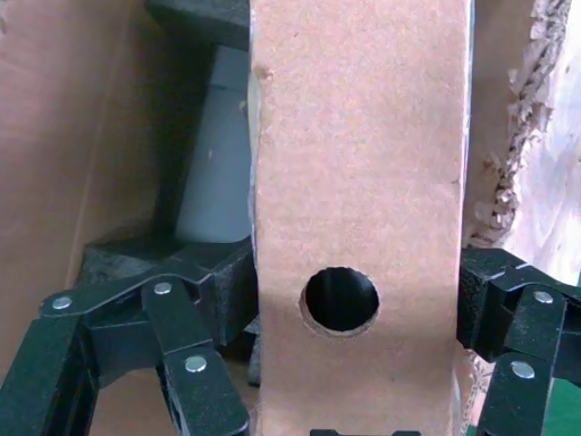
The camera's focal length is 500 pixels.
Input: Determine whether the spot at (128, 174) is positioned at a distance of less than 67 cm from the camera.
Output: yes
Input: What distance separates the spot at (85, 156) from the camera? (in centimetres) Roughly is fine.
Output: ~39 cm
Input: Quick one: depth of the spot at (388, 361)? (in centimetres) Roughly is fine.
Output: ~12 cm
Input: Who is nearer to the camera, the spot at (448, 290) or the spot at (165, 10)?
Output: the spot at (448, 290)
